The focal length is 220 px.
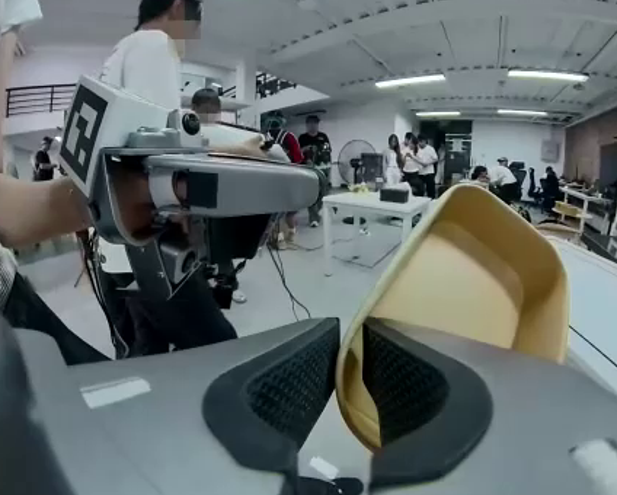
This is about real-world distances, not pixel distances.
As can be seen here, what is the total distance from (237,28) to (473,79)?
4460 mm

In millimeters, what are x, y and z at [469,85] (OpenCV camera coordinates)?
(3435, -3475, 3128)

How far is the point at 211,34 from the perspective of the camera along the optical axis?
2.17 meters

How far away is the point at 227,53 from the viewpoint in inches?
97.78

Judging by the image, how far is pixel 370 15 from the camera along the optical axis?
5.519 feet

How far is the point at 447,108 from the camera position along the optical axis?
437.2cm

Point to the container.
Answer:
(483, 281)

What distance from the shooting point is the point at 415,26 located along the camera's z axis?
172.1 centimetres

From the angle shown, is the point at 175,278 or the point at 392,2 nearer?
the point at 175,278

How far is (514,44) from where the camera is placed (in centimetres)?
136.8

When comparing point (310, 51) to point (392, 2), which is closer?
point (392, 2)

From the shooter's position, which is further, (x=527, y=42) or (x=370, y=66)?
(x=370, y=66)

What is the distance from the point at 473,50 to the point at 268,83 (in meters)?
6.02

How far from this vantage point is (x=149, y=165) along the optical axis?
0.12 meters

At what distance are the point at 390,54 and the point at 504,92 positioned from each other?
326.4cm

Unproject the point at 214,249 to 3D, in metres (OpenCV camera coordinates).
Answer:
(-0.082, 0.003, 0.192)

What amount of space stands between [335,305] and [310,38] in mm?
3525

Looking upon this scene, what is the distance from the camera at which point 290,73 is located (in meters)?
3.63
